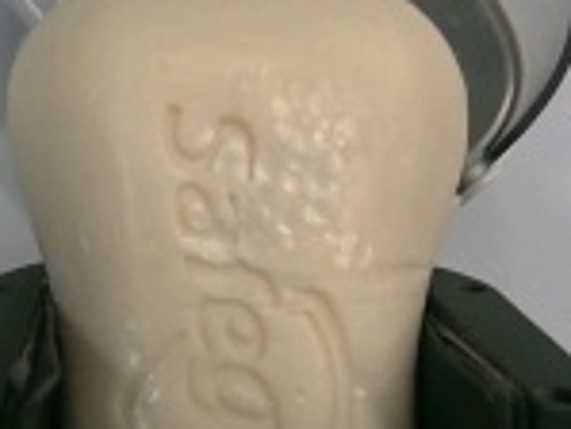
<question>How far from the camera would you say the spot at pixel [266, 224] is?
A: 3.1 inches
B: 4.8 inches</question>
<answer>A</answer>
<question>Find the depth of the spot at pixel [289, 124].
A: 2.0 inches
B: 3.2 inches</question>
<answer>B</answer>
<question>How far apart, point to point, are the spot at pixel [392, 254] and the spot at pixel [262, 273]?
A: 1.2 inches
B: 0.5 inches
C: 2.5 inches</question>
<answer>B</answer>
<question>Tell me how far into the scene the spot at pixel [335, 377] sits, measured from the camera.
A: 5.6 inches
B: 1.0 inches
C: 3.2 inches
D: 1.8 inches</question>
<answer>C</answer>
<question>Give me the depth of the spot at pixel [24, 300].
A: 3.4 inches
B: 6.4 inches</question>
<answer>A</answer>
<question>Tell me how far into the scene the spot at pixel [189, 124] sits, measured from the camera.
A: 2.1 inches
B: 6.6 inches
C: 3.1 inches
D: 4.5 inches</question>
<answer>C</answer>
